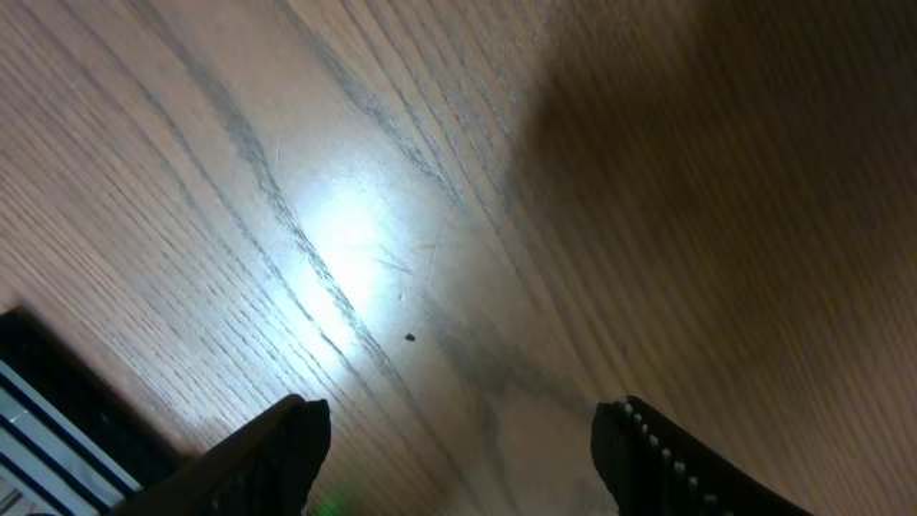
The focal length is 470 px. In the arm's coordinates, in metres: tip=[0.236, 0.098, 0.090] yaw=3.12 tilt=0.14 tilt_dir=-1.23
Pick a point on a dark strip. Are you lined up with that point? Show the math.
Dark strip: at (43, 492)
Spot straight below the gripper: (472, 262)
Gap right in the picture ≈ -0.218 m
Gap up in the picture ≈ -0.129 m
Picture right, in the arm's axes = (cos(yaw), sin(yaw)) = (cos(3.12), sin(3.12)) = (-1.000, 0.022)
Picture up, in the arm's axes = (-sin(yaw), cos(yaw)) = (-0.022, -1.000)
Move = gap right * picture right + gap up * picture up = -0.218 * (-1.000, 0.022) + (-0.129) * (-0.022, -1.000) = (0.221, 0.124) m
New position = tip + move = (0.236, 0.098) + (0.221, 0.124) = (0.457, 0.222) m
Distance to move = sqrt(0.221^2 + 0.124^2) = 0.253 m
Lined up (within 0.02 m)? 0.253 >= 0.02, so no
